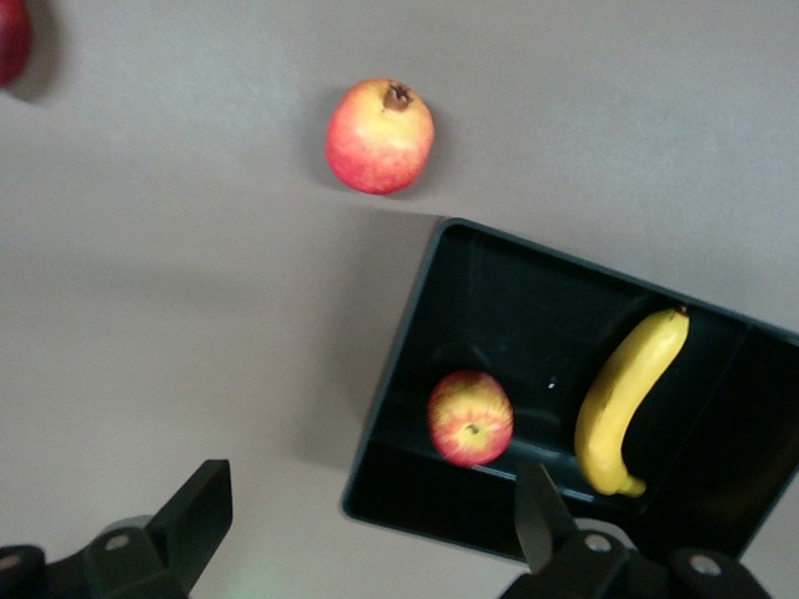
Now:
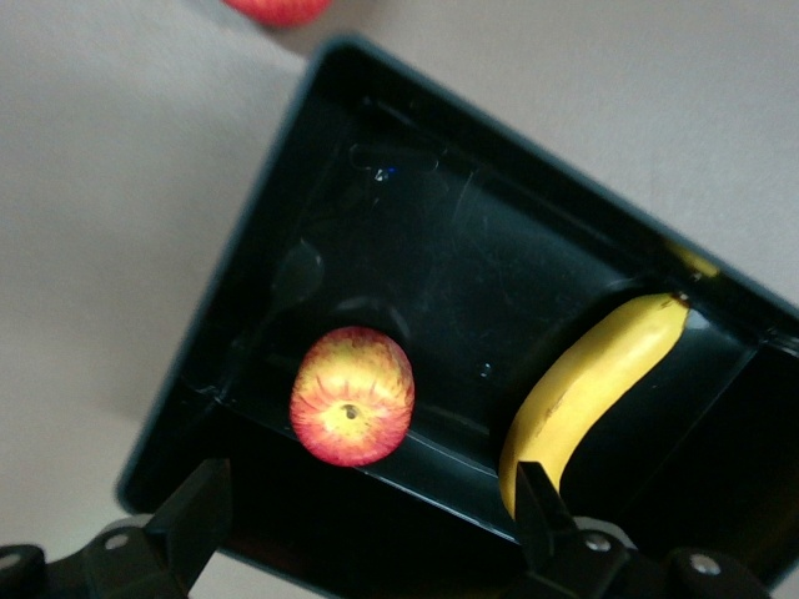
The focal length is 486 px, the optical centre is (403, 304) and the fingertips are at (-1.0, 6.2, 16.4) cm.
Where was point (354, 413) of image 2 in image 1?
[476, 429]
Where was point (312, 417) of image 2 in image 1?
[450, 437]
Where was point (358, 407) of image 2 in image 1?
[478, 425]
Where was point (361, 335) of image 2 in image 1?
[468, 376]
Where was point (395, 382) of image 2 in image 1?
[500, 404]
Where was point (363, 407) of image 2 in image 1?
[482, 425]
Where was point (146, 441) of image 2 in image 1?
[357, 472]
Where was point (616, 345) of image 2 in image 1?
[642, 351]
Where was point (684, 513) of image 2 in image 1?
[714, 462]
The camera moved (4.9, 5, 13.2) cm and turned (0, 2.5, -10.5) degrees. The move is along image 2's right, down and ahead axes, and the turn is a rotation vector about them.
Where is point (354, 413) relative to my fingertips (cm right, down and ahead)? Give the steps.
Same point in image 1: (476, 429)
Lens distortion: small
Corrected for the turn = (476, 429) rotated by (0, -2.5, 10.5) degrees = (431, 438)
Shift in x = 431 - 354 = 77 px
Pixels from centre = 431 - 403 = 28 px
Depth = (focal length · move right - pixels from centre · move ahead) / shift = (486 · 4.9 - 28 · 13.2) / 77 = (2381.4 - 369.6) / 77 = 2011.8 / 77 = 26.1 cm
Right of the camera = (x - centre x) · depth / focal length = (354 - 403) · 26.1 / 486 = -2.6 cm
Down from the camera = (y - centre y) · depth / focal length = (413 - 304) · 26.1 / 486 = 5.9 cm
Offset = (right, down, depth) - fingertips = (-2.6, 5.9, 26.1) - (-1.0, 6.2, 16.4) = (-1.6, -0.3, 9.7) cm
Would closing now pinch that exact spot? no
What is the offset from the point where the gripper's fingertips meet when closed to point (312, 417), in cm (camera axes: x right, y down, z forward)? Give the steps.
Same point in image 1: (450, 437)
Lens distortion: small
Corrected for the turn = (450, 437) rotated by (0, -2.5, 10.5) degrees = (404, 441)
Shift in x = 404 - 312 = 92 px
Pixels from centre = 404 - 403 = 1 px
Depth = (focal length · move right - pixels from centre · move ahead) / shift = (486 · 4.9 - 1 · 13.2) / 92 = (2381.4 - 13.2) / 92 = 2368.2 / 92 = 25.7 cm
Right of the camera = (x - centre x) · depth / focal length = (312 - 403) · 25.7 / 486 = -4.8 cm
Down from the camera = (y - centre y) · depth / focal length = (417 - 304) · 25.7 / 486 = 6.0 cm
Offset = (right, down, depth) - fingertips = (-4.8, 6.0, 25.7) - (-1.0, 6.2, 16.4) = (-3.8, -0.2, 9.3) cm
Would closing now pinch that exact spot? no
